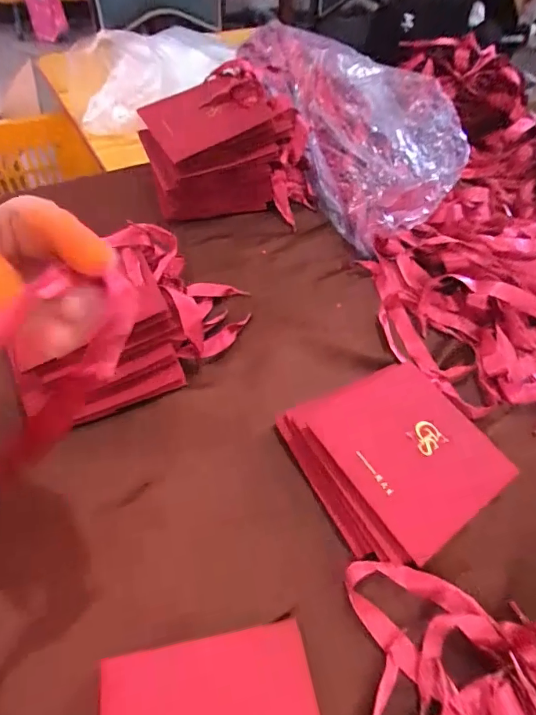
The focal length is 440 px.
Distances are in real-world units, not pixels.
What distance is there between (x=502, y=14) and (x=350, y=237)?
93.1 centimetres

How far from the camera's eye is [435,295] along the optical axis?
516mm

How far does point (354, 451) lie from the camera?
0.370 meters

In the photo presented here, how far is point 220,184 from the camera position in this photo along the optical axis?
55.8cm

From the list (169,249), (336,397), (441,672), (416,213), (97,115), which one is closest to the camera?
(441,672)

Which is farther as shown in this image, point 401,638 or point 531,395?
point 531,395

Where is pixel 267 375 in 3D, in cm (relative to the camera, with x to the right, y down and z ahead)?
(-0.1, 1.9, 45.6)

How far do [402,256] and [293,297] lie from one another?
15.2 cm

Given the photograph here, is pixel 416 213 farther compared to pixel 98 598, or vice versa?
pixel 416 213

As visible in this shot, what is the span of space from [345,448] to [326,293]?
227 millimetres

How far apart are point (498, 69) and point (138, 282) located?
26.73 inches

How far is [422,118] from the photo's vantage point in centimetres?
63.3

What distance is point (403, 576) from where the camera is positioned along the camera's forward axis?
1.143 feet

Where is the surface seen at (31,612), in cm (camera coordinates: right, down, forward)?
(-17.4, 18.8, 32.2)

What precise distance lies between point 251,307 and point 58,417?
234 millimetres

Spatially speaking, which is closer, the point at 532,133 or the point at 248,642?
the point at 248,642

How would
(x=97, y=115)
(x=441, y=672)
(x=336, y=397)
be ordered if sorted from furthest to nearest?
(x=97, y=115) → (x=336, y=397) → (x=441, y=672)

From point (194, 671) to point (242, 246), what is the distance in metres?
0.444

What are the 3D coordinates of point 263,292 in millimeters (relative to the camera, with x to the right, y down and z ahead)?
(-6, -78, 528)

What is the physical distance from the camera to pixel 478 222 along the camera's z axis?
56.0cm

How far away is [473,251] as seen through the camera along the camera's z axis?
0.524 metres

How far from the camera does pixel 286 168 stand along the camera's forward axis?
23.36 inches

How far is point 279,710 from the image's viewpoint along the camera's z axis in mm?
292
